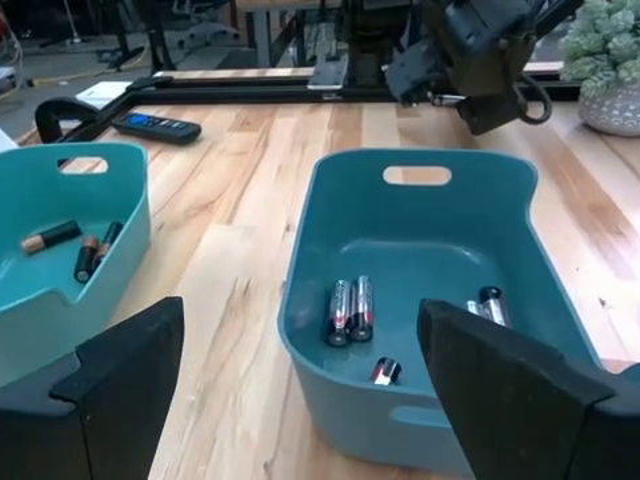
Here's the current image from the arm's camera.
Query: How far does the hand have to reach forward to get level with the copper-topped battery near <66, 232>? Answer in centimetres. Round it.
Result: About 27 centimetres.
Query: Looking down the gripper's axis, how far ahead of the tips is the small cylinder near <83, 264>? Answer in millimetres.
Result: About 218 millimetres.
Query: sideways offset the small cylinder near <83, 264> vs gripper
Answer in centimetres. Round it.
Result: Left by 15 centimetres.
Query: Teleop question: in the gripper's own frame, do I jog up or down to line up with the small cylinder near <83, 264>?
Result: Down.
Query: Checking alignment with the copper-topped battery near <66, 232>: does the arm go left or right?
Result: Left.
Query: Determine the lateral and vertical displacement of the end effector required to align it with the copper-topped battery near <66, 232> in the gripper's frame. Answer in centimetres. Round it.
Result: Left by 19 centimetres, down by 7 centimetres.
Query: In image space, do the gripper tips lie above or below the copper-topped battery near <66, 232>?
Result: Below.
